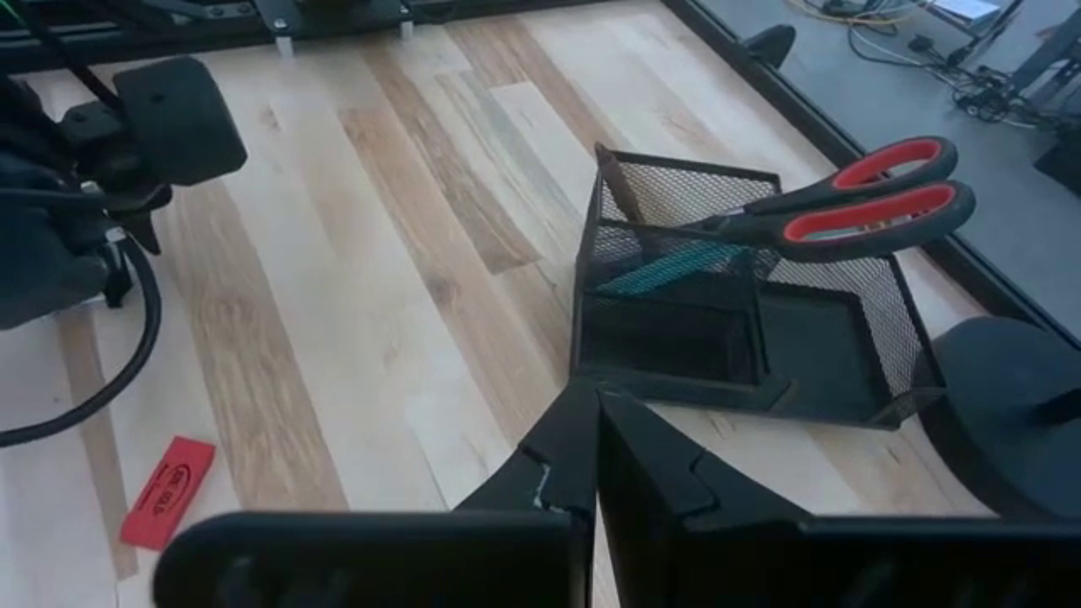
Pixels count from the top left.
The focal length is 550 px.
width (the small red eraser) - 2.2 centimeters
closest between the small red eraser and the organizer - the small red eraser
